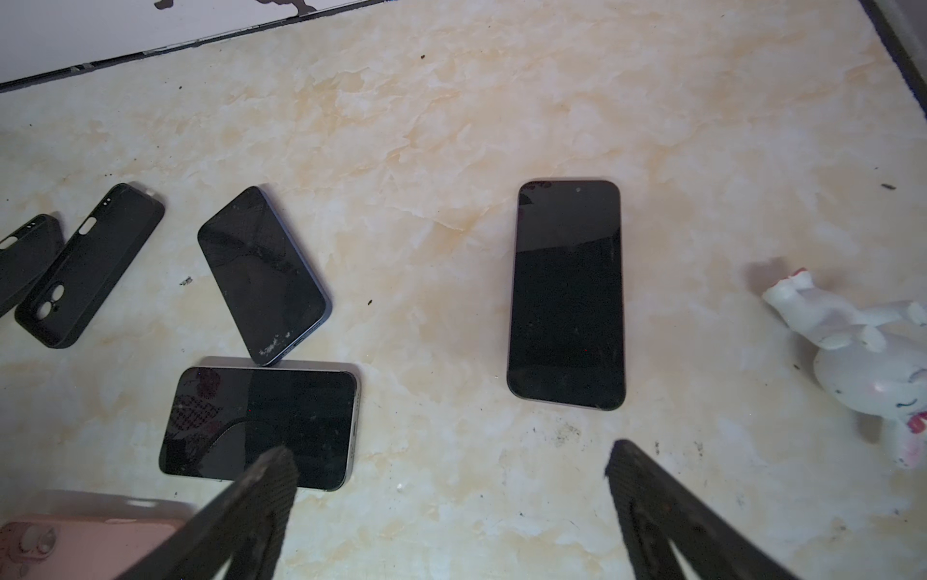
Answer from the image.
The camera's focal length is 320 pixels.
The camera defines the axes x right, y forward, z up. What's the position of the angled dark phone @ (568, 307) relative to it in centimetres?

(7.8, 21.4, -2.0)

